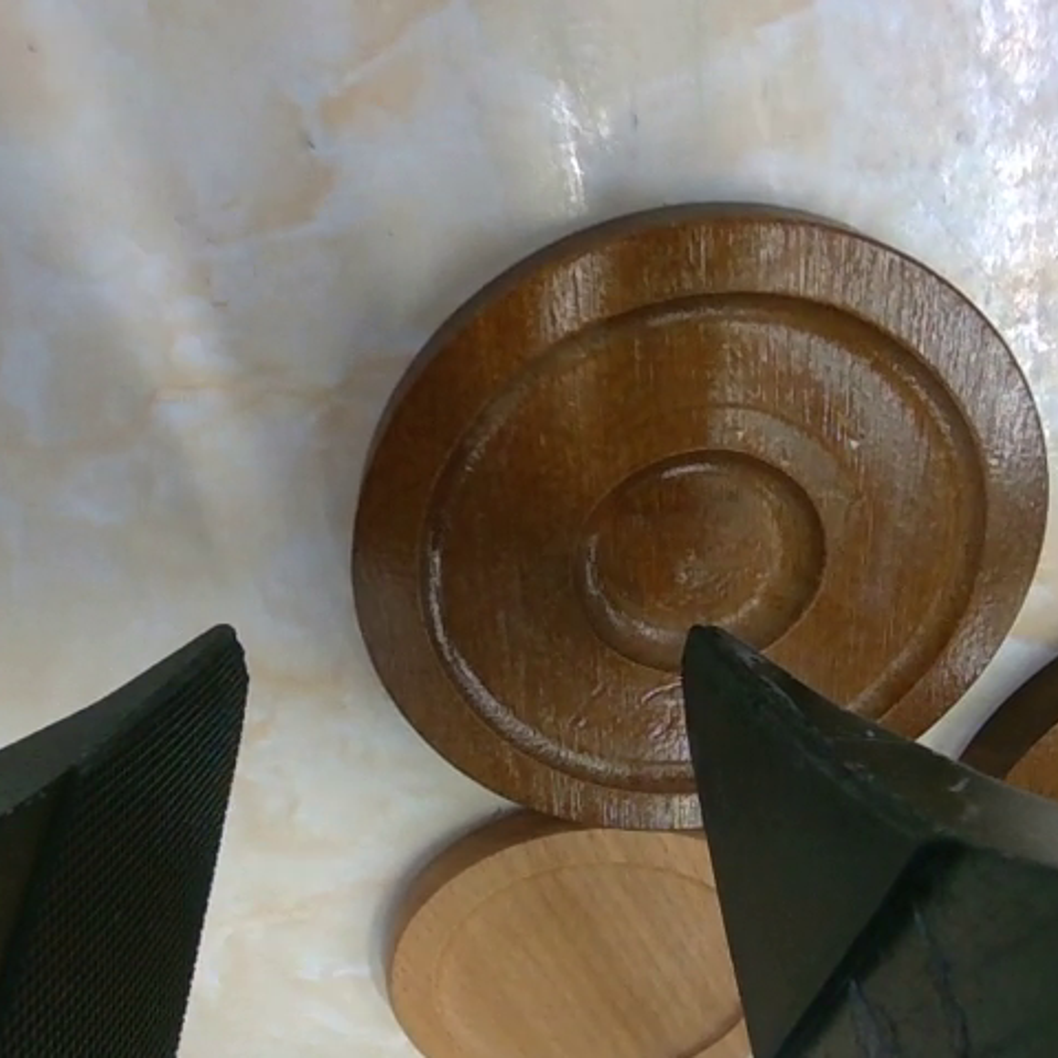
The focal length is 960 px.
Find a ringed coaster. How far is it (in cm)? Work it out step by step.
Position in the image: (710, 435)
Edge pixels: (368, 642), (1020, 368)
Size in pixels = √((1020 − 368)² + (642 − 368)²) = 707 px
True size ≈ 10.8 cm
Distance = focal length × true size ÷ size in pixels = 960 × 10.8 ÷ 707 = 14.7 cm
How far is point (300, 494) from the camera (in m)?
0.155
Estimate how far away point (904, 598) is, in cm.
15.5
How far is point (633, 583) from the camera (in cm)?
15.6
